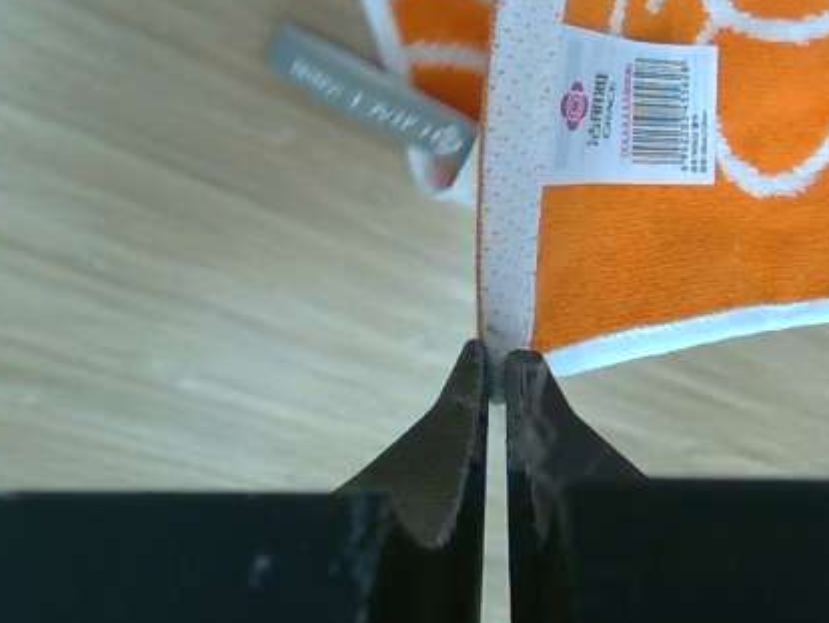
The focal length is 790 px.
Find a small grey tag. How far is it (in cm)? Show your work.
Location: (375, 97)
Opposite edges: (359, 121), (384, 73)
Apparent size = √((384 − 359)² + (121 − 73)²) = 54 px
Actual size ≈ 1.4 cm
Depth = focal length × actual size ÷ apparent size = 790 × 1.4 ÷ 54 = 20.5 cm
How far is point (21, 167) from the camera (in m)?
0.191
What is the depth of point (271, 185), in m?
0.211
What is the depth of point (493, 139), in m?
0.150
